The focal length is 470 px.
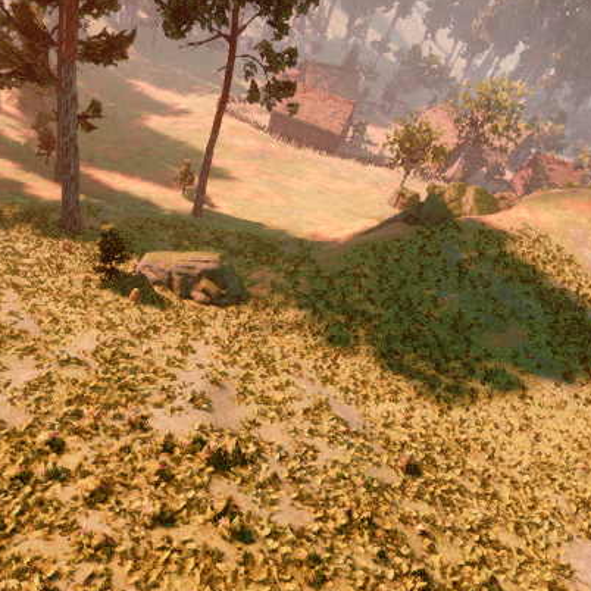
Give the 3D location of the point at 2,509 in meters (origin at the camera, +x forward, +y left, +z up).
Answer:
(9.21, 6.14, -4.47)

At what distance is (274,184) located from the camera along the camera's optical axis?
5722 cm

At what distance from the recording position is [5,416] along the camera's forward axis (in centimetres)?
1191

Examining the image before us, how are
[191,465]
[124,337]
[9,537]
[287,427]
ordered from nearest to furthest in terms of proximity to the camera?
[9,537] → [191,465] → [287,427] → [124,337]

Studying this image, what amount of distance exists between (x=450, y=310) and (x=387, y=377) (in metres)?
7.55

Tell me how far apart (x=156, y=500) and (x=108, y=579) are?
220cm

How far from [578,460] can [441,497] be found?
732cm

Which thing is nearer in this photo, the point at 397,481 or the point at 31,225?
the point at 397,481

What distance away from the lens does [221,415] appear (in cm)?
1538

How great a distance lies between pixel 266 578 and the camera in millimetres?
9116

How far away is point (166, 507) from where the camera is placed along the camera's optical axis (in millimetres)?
10030

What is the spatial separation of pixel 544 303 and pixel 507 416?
33.3ft

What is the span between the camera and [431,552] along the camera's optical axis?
12.2 meters

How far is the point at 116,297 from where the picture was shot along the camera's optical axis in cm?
2403

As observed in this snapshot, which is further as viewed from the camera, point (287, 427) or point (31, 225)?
point (31, 225)

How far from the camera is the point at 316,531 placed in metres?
11.1

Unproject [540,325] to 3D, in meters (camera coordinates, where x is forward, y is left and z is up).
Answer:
(26.92, -13.29, -1.71)

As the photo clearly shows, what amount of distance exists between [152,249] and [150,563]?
26376mm

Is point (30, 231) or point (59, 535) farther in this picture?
point (30, 231)

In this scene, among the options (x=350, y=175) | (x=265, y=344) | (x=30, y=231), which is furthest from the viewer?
(x=350, y=175)

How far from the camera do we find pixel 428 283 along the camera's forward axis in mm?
30040

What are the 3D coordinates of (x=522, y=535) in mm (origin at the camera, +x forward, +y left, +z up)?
(14449, -6747, -7231)

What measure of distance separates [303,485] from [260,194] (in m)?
43.4
